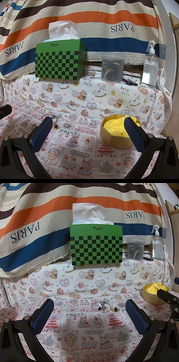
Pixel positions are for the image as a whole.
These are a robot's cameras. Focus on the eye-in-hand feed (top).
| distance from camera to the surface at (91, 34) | 0.31 meters |
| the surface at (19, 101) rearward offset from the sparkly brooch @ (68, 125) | 0.09 meters |
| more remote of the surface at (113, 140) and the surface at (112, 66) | the surface at (112, 66) |
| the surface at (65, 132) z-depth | 0.22 meters |
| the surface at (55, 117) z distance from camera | 0.28 meters |
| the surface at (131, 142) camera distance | 0.16 meters |
